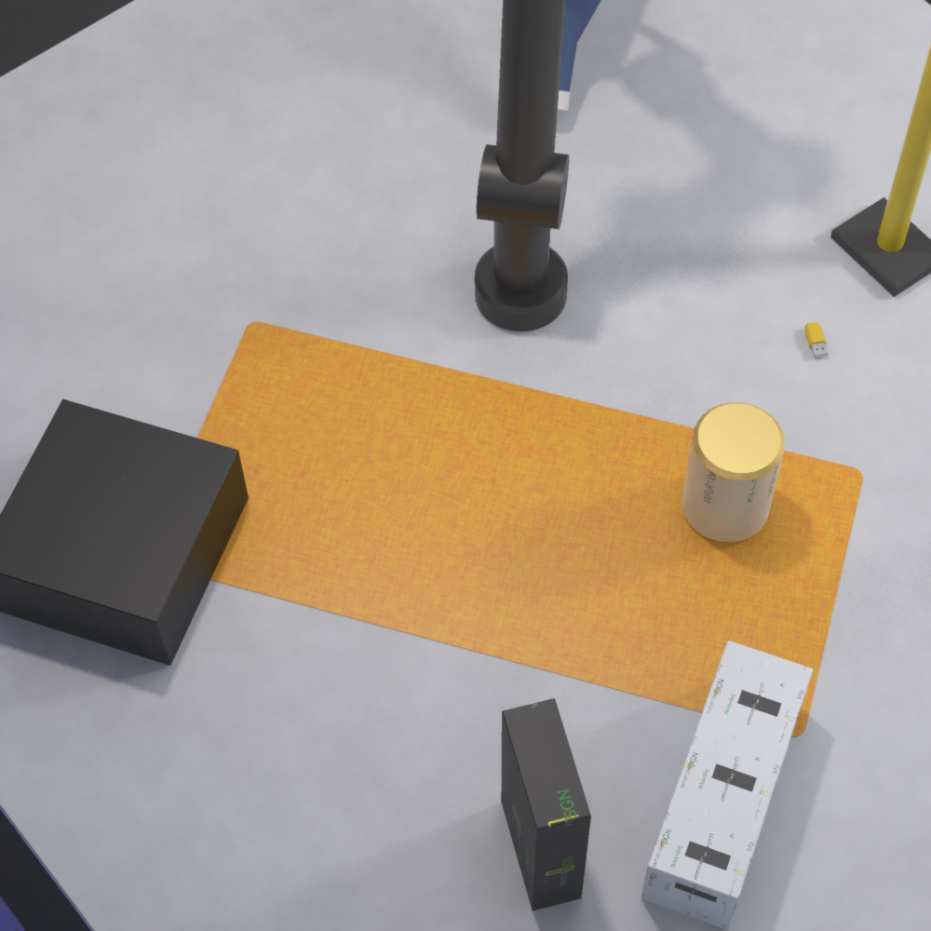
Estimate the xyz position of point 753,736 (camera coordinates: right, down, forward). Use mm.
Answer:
(217, 204, 1446)

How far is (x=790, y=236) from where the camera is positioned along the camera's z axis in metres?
1.785

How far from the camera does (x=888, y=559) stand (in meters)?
1.606

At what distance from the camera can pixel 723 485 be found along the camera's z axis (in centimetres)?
153.5

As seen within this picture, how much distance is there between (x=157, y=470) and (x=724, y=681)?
1.600 ft

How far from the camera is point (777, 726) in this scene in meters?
1.450

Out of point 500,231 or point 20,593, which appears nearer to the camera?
point 20,593

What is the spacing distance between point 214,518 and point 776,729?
0.481 meters

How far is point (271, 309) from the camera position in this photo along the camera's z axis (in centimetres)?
174.9

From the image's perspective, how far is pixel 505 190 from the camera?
1.591m

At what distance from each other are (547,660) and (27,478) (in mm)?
449

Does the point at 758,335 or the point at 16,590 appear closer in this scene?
the point at 16,590

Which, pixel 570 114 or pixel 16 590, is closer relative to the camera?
pixel 16 590

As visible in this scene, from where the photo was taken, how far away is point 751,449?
1534 mm

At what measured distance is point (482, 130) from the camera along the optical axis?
6.091 ft

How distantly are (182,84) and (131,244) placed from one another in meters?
0.201

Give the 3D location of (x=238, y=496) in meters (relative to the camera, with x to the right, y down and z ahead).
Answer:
(-0.191, 0.026, 1.614)
